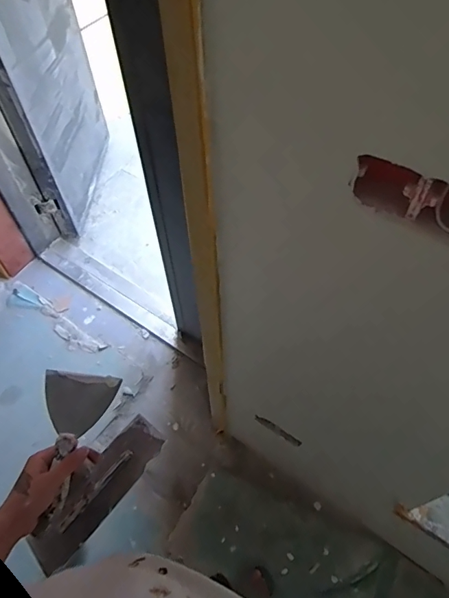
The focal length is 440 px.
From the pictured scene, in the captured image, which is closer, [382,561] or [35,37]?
[382,561]

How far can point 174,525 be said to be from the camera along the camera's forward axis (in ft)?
5.015

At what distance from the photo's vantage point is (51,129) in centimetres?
187.8

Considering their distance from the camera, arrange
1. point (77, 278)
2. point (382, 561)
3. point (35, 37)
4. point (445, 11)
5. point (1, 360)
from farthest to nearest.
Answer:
point (77, 278) → point (1, 360) → point (35, 37) → point (382, 561) → point (445, 11)

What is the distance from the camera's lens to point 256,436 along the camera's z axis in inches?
63.95

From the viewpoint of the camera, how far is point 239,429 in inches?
65.07

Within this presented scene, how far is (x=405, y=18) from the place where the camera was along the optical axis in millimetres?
554

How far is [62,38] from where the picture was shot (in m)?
1.971

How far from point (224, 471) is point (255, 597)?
1.285ft

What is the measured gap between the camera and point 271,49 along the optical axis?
0.575 m

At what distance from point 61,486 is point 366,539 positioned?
1.177 meters

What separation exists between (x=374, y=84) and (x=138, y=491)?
4.869 ft

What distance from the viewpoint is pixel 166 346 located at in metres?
1.890

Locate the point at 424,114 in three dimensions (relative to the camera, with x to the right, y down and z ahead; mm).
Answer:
(276, -254, 607)

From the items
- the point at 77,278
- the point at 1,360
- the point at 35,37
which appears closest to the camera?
the point at 35,37

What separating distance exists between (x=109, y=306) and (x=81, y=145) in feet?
2.843

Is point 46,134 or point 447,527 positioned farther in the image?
point 46,134

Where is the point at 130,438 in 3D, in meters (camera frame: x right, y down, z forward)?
(-0.156, 0.232, 0.732)

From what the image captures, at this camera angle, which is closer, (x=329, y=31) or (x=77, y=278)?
(x=329, y=31)

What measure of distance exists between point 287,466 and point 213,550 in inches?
14.59

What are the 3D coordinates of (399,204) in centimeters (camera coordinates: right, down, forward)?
(20.1, -10.9, 50.7)

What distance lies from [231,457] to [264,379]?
309mm

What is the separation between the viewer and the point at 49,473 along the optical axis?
60.5 cm
